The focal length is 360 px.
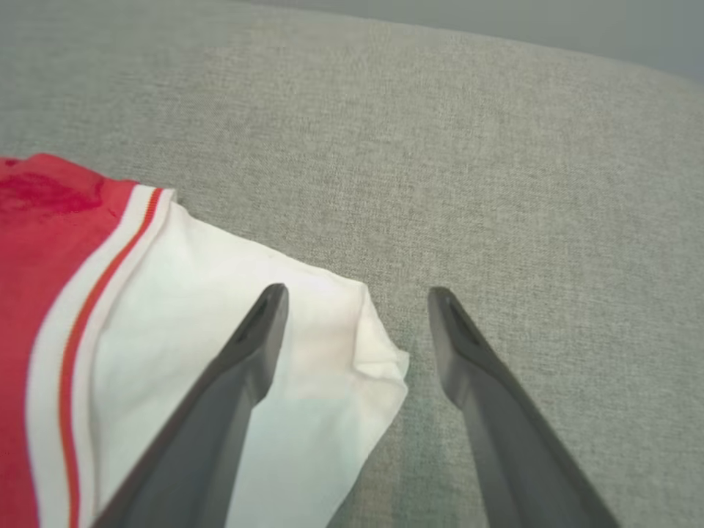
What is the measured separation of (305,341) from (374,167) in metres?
0.088

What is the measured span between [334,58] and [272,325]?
0.172 m

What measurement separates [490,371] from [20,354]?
13.9 cm

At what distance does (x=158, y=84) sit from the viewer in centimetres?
18.2

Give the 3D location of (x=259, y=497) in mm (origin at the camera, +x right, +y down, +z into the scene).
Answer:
(-30, 75, 114)

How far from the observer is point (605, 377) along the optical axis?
0.467ft

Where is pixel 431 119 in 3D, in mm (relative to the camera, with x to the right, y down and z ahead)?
(41, -74, 185)

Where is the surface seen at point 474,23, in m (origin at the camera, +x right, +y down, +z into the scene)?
(0.131, -0.255, 0.379)

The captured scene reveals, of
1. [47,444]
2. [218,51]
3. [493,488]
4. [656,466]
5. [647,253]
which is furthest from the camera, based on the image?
[218,51]

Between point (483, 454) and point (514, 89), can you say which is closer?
point (483, 454)

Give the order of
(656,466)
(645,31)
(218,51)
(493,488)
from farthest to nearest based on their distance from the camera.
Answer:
1. (645,31)
2. (218,51)
3. (656,466)
4. (493,488)

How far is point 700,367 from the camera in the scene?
149mm

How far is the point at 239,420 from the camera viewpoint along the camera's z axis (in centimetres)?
7.2

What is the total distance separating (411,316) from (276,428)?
0.064 meters

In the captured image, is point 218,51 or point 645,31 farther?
point 645,31

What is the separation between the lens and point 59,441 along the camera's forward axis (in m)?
0.104

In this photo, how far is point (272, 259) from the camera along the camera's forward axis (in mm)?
140

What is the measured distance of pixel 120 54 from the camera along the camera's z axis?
190 mm

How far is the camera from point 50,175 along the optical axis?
133 millimetres

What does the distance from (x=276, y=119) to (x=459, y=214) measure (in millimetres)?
100

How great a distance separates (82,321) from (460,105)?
0.195 m

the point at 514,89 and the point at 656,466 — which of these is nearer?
the point at 656,466

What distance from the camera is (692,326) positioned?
6.13 inches
